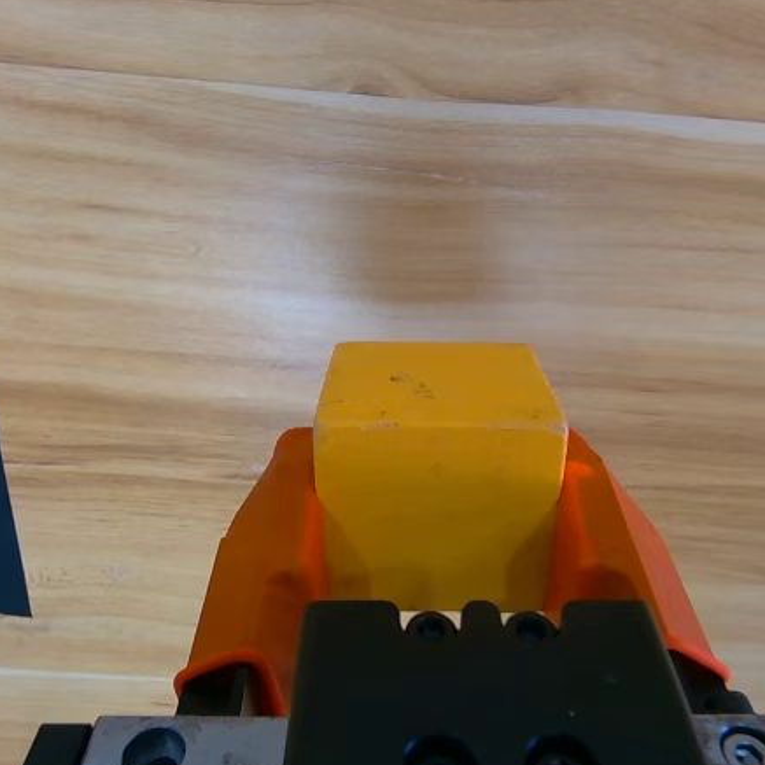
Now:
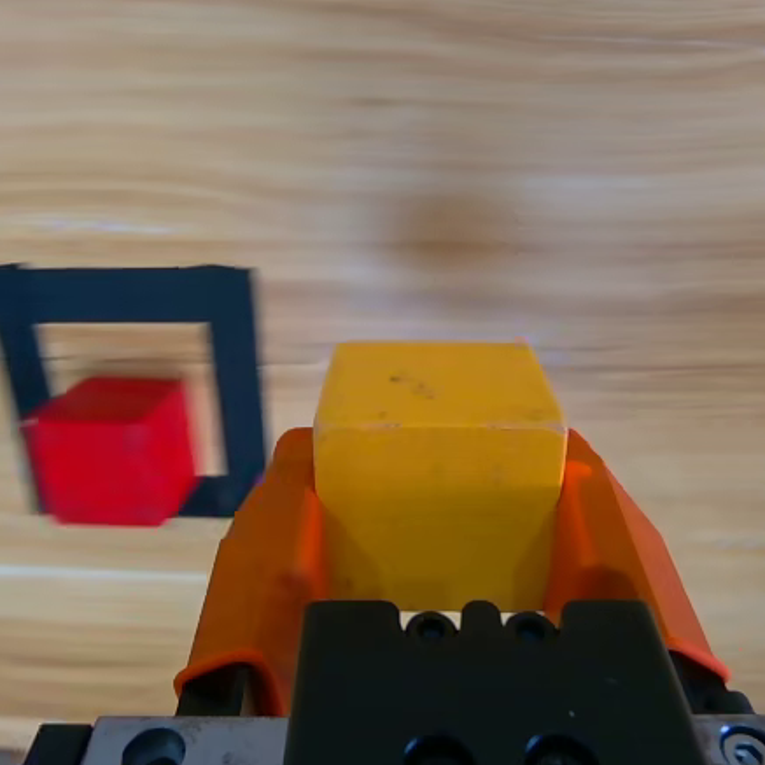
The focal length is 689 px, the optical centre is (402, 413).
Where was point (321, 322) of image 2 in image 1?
[64, 425]
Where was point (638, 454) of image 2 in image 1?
hidden
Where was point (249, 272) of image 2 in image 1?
out of view
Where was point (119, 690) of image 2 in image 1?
out of view
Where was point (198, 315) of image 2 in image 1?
out of view
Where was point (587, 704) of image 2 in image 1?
on the gripper
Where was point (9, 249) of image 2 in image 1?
out of view
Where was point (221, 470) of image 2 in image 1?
out of view
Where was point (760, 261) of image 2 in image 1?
hidden
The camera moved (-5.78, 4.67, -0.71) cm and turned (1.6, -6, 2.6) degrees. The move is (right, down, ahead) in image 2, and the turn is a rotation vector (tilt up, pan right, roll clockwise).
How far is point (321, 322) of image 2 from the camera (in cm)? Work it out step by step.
Match in image 1: (64, 425)
Lens distortion: small
With the camera's turn undone = (64, 425) rotated by (-1.6, 6, -2.6) degrees = (150, 456)
Parallax in x = 150 − 321 = -171 px
Pixels from centre = 150 − 402 = -252 px
Depth = (focal length × move right − pixels from centre × move ahead) ÷ parallax = (689 × (-5.78) − (-252) × (-0.71)) ÷ (-171) = (-3982.42 − 178.92) ÷ (-171) = -4161.34 ÷ (-171) = 24.3 cm
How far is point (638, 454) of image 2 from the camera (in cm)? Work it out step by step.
Match in image 1: hidden, so can't triangulate
Depth by eye ≈ 25.4 cm
